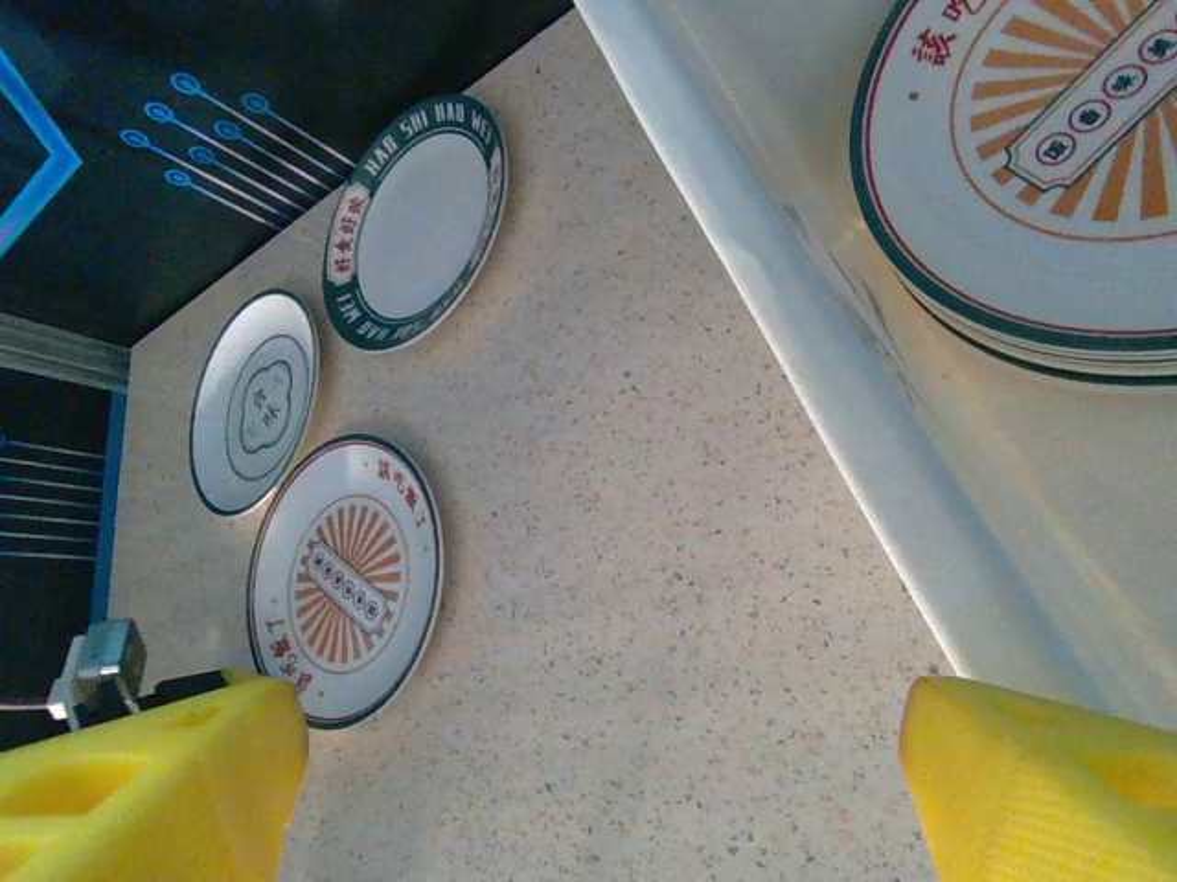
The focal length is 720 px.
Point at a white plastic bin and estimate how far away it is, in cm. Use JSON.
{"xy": [1016, 491], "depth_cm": 25.5}
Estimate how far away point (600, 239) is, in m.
0.394
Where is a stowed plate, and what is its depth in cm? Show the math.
Location: (344, 570)
Edges: (324, 725), (365, 436)
Span in pixels = sqrt((365 - 324)^2 + (725 - 436)^2) = 292 px
Physical span ≈ 18.2 cm
Depth = focal length * physical span / span in pixels = 720 * 18.2 / 292 = 44.9 cm
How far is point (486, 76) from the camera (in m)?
0.483
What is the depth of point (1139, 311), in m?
0.206
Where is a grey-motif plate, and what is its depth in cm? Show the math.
Location: (260, 377)
Edges: (217, 511), (289, 295)
Span in pixels = sqrt((289 - 217)^2 + (511 - 295)^2) = 228 px
Physical span ≈ 17.9 cm
Depth = focal length * physical span / span in pixels = 720 * 17.9 / 228 = 56.5 cm
